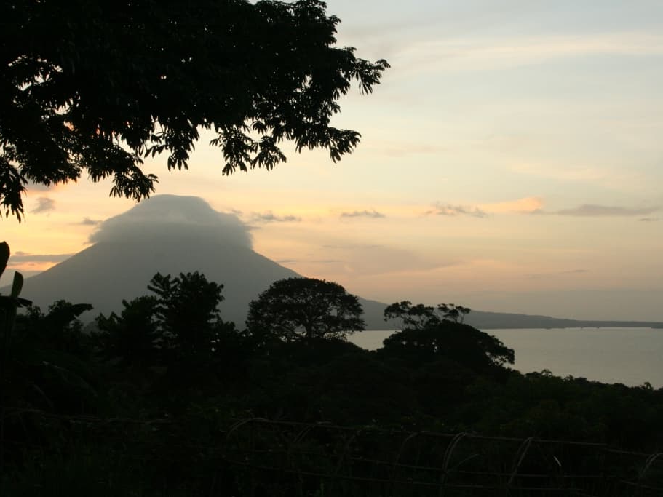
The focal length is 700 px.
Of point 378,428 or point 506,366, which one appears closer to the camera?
point 378,428

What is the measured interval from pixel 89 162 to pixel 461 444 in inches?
320

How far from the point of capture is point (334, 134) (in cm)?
1123

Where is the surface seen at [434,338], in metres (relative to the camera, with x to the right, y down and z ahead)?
(6.63, 5.83, 44.90)

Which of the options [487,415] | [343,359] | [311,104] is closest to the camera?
[311,104]

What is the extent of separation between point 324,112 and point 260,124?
1.17 m

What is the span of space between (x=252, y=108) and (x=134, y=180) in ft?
10.2

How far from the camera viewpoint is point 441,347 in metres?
44.3

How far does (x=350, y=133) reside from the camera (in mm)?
11215

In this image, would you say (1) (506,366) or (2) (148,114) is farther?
(1) (506,366)

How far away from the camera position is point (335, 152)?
11.3 meters

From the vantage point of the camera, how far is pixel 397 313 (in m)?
52.1

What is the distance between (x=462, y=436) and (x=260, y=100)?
7291 millimetres

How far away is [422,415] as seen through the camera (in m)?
10.3

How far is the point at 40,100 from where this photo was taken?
30.6 ft

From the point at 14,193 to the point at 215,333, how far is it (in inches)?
336

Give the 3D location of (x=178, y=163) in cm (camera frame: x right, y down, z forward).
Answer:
(-226, -126, 1033)

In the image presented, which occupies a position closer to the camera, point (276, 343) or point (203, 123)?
point (203, 123)

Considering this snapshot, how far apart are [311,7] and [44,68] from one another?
405 centimetres

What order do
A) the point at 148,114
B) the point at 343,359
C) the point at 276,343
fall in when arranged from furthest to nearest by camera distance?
the point at 276,343
the point at 343,359
the point at 148,114

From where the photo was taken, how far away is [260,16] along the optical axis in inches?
406

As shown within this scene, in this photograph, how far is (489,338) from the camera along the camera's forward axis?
45151 millimetres

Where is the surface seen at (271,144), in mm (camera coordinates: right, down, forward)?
(-1017, -1775, 11901)
